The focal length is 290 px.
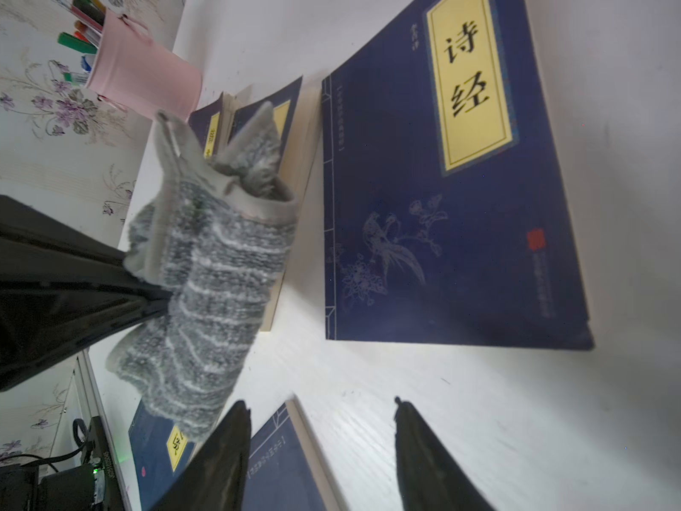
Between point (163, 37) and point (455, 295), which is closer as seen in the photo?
point (455, 295)

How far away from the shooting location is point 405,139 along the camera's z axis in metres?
0.17

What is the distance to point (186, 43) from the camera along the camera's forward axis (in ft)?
1.48

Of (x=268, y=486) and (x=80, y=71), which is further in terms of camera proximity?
(x=80, y=71)

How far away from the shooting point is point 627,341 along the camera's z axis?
0.12 m

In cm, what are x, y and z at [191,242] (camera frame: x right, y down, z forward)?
(-6.2, -0.5, 11.3)

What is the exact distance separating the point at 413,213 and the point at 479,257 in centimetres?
3.9

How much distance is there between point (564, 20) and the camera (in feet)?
0.47

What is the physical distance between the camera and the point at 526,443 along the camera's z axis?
5.11 inches

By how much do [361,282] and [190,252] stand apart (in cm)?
9.7

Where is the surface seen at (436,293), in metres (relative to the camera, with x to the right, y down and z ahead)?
(0.045, 0.017, 0.143)

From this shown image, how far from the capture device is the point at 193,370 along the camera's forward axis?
11.7cm

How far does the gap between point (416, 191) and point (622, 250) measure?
0.271 ft

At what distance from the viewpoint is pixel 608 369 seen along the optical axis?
0.393ft

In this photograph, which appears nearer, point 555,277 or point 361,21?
point 555,277

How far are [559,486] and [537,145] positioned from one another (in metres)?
0.13

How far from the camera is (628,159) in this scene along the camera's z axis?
0.406ft

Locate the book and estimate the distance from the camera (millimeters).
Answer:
(436, 222), 148 millimeters
